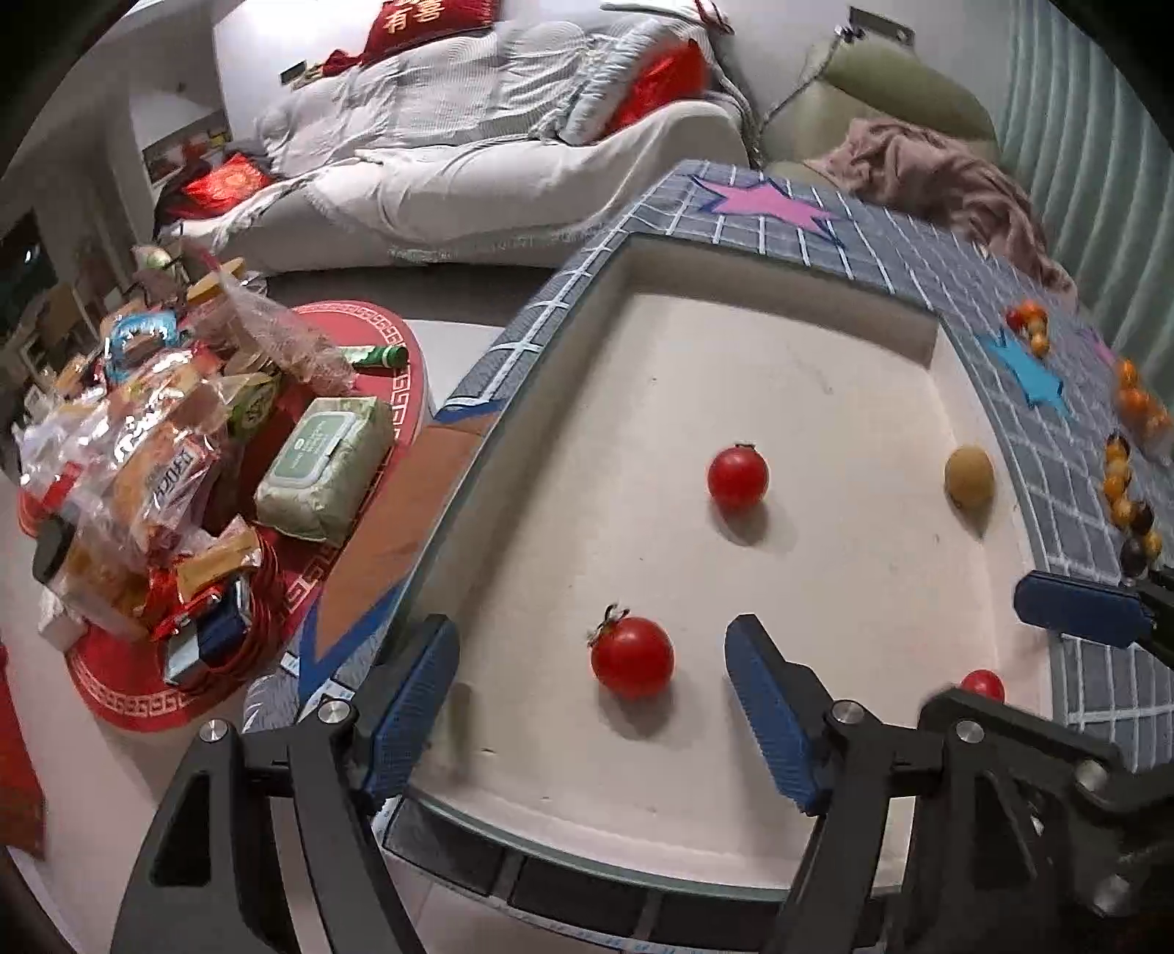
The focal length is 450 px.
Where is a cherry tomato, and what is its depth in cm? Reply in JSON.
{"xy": [629, 647], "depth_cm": 10.9}
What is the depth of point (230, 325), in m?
0.428
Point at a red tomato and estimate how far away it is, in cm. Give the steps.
Pixel: (739, 475)
Edges: (726, 448), (749, 505)
Size in the image = √((749 - 726)² + (505 - 448)²) = 61 px
Real size ≈ 2.1 cm
Depth = focal length × real size / size in the image = 450 × 2.1 / 61 = 15.5 cm
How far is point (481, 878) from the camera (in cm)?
8.6
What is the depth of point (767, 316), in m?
0.236
